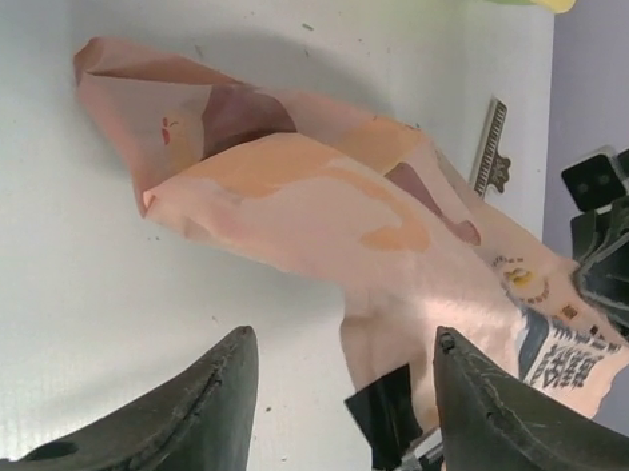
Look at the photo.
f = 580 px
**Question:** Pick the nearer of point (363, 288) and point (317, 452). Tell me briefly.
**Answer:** Of point (363, 288) and point (317, 452), the lower depth value goes to point (363, 288).

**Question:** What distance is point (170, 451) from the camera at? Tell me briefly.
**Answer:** Along the camera's viewing axis, point (170, 451) is 76 mm out.

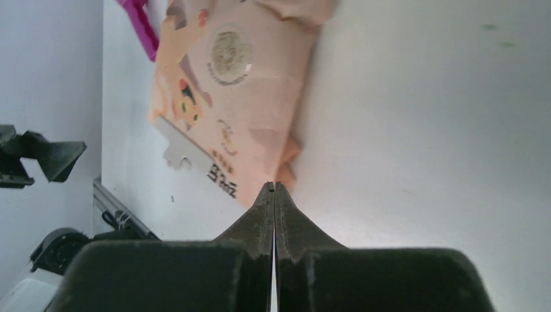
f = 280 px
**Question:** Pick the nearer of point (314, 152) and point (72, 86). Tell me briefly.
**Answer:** Of point (314, 152) and point (72, 86), the lower depth value goes to point (314, 152).

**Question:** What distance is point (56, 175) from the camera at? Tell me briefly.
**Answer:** Along the camera's viewing axis, point (56, 175) is 413 mm out.

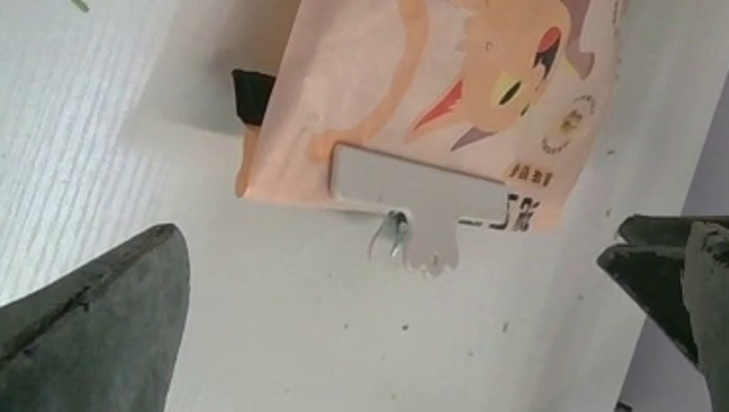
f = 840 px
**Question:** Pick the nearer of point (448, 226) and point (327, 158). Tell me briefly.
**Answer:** Of point (448, 226) and point (327, 158), the lower depth value goes to point (327, 158).

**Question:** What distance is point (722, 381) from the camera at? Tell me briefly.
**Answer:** Along the camera's viewing axis, point (722, 381) is 127 mm out.

